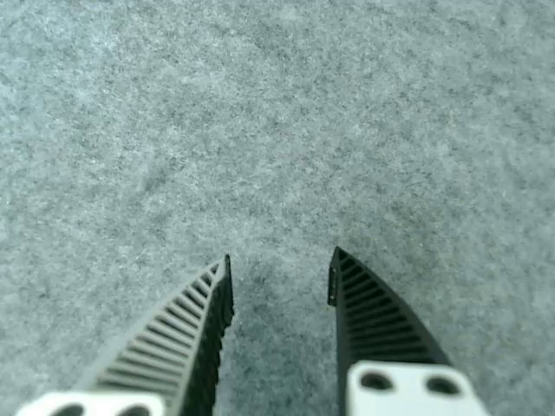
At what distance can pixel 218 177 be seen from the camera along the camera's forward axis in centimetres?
17.5

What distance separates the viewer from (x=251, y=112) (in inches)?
7.04

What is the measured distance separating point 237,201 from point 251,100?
0.047 metres

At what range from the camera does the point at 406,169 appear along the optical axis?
0.183 m

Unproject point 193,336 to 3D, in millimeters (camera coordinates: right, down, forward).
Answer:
(-18, 32, 94)

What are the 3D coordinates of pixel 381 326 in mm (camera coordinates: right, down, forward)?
(26, 29, 92)

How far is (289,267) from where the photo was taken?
0.174m

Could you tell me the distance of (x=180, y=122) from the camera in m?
0.175

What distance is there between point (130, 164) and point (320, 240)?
90 mm

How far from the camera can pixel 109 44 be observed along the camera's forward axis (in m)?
0.175

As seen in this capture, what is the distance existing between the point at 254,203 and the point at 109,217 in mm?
62

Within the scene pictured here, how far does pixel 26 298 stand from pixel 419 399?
157mm

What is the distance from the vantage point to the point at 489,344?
179mm

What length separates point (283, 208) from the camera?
0.176 meters

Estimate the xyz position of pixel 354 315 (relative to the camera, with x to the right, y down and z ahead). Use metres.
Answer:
(0.021, 0.027, 0.097)

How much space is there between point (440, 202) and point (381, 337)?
11.3 cm

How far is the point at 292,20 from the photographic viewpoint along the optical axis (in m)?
0.184
